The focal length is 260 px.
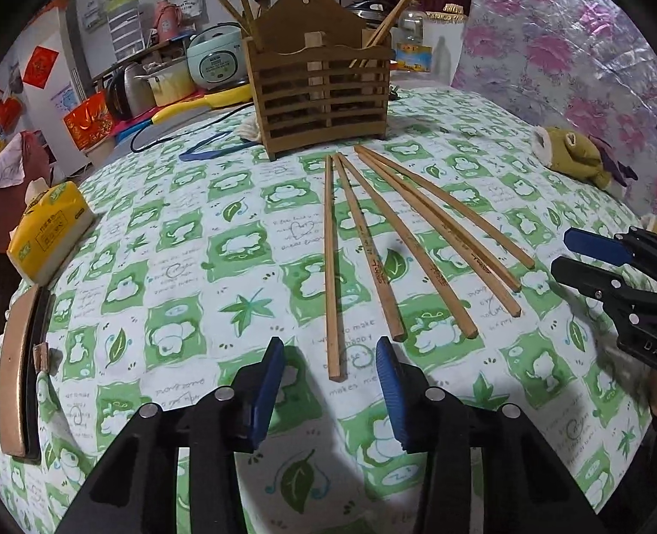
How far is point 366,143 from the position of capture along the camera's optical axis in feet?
0.90

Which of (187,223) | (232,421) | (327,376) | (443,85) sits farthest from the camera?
(443,85)

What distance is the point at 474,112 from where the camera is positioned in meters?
0.39

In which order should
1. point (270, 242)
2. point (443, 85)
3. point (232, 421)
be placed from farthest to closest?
point (443, 85), point (270, 242), point (232, 421)

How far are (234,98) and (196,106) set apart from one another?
0.317 ft

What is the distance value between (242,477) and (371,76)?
338 millimetres

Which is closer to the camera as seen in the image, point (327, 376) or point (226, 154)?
point (327, 376)

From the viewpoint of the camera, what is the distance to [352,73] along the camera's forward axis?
0.22 meters

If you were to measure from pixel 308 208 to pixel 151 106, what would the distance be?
0.94m

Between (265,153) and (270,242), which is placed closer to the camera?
(270,242)

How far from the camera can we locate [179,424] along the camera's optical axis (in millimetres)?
61

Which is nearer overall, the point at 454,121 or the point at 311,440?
the point at 311,440

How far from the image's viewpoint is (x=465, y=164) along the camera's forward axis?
0.24m

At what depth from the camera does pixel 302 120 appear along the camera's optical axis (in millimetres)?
242

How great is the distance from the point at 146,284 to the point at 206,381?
3.65 inches

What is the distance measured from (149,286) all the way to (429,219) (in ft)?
0.69

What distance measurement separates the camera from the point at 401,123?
1.027 feet

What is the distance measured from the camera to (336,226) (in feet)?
0.60

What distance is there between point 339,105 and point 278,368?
0.859 feet

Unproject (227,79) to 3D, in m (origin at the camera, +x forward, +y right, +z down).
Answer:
(0.616, -0.309, -0.578)

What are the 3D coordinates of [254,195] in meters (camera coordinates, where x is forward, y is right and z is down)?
(0.214, -0.063, -0.061)

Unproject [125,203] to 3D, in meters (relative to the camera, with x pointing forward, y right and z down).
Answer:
(0.237, -0.240, -0.078)

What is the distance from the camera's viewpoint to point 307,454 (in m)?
0.09
